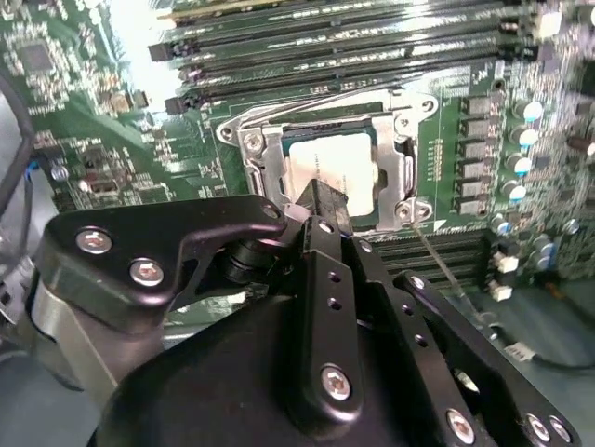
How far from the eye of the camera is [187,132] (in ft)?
0.57

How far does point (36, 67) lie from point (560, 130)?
24.4 centimetres

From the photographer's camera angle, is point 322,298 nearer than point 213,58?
Yes

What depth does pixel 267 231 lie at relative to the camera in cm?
10.8

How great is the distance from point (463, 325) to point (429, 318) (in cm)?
1.0

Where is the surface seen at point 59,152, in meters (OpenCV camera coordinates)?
(-0.116, -0.034, 0.179)

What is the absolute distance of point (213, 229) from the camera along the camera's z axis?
0.306 ft

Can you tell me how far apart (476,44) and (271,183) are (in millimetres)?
109

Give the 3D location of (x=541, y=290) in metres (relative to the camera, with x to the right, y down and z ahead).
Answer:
(0.150, 0.042, 0.223)

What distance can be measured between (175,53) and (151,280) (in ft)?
0.37

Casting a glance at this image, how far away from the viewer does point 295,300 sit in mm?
90

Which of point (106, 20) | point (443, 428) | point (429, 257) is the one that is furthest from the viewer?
point (429, 257)

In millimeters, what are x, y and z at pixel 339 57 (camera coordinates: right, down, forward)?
(19, -70, 157)

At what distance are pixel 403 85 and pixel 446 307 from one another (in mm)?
101

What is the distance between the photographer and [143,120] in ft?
0.56

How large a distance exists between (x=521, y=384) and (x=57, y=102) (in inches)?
8.12

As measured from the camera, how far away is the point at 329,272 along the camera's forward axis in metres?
0.10

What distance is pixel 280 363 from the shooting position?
7.1cm

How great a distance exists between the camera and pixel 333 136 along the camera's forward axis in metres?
0.17

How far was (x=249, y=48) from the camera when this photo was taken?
155mm

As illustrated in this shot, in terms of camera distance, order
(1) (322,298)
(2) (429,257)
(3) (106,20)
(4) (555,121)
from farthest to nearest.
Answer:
(2) (429,257) > (4) (555,121) > (3) (106,20) > (1) (322,298)

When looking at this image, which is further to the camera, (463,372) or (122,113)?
(122,113)
